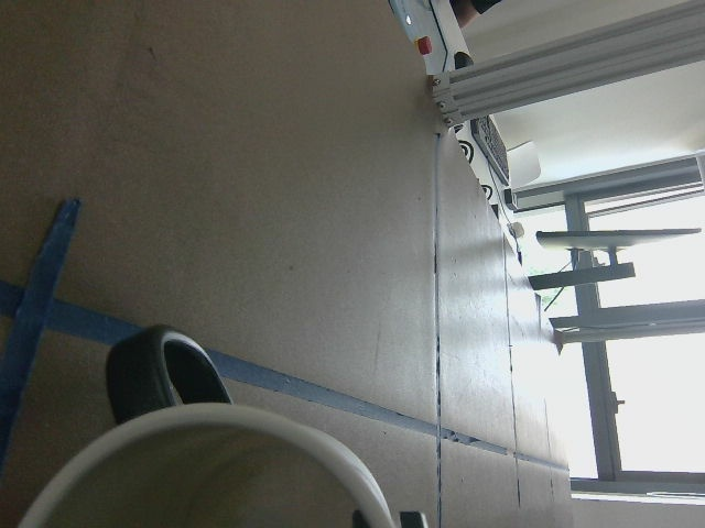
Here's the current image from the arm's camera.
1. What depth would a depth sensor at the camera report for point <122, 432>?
Close to 12.4 cm.
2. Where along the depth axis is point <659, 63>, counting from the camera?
I'd say 52.1 cm.
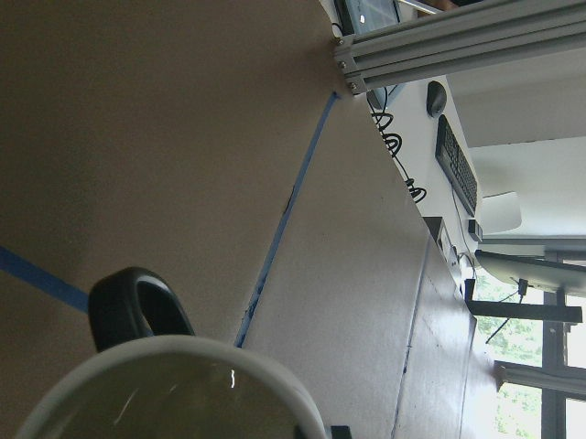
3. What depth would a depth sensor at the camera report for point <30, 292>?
Close to 23.1 cm.
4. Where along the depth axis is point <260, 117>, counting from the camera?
I'd say 39.3 cm.
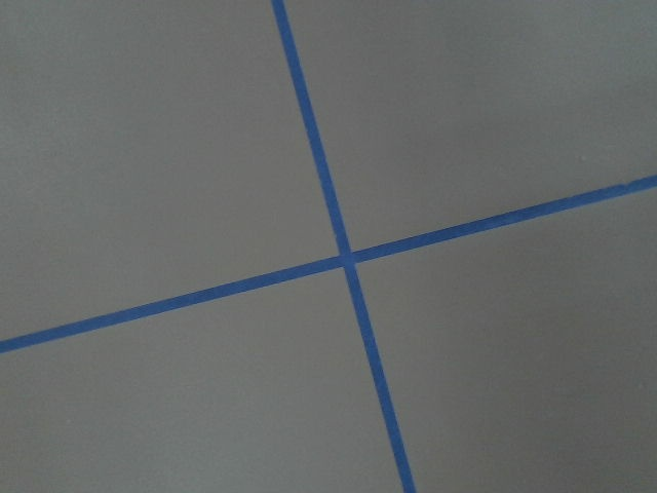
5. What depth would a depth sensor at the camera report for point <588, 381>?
Close to 38.8 cm.
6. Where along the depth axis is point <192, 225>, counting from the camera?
I'd say 39.2 cm.
